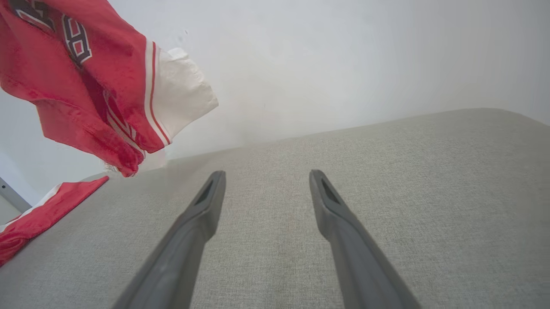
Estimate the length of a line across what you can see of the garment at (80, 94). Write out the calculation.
Real size ≈ 16.6 cm
Opposite edges: (52, 139), (127, 24)
Apparent size = √((127 - 52)² + (139 - 24)²) = 137 px
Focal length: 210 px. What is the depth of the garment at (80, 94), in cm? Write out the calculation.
Distance from the camera = focal length · real size / apparent size = 210 · 16.6 / 137 = 25.4 cm
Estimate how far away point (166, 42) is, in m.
0.50
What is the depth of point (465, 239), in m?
0.17
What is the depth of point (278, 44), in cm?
47.3
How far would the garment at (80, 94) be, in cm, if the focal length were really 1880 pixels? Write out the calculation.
Distance from the camera = focal length · real size / apparent size = 1880 · 16.6 / 137 = 227.8 cm
